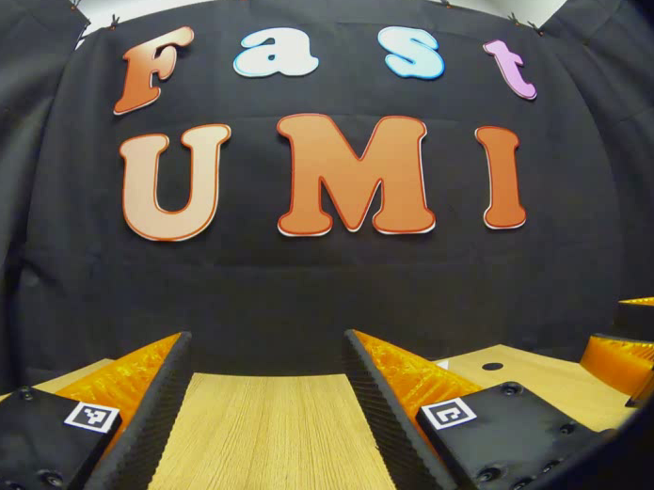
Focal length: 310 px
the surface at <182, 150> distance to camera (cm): 58
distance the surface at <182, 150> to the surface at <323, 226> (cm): 37
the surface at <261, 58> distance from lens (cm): 60
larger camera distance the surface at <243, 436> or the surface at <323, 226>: surface at <323, 226>
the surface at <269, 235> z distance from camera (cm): 60
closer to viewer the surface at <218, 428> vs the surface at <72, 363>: surface at <218, 428>
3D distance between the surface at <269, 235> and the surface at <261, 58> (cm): 51
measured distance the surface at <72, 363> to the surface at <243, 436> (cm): 54
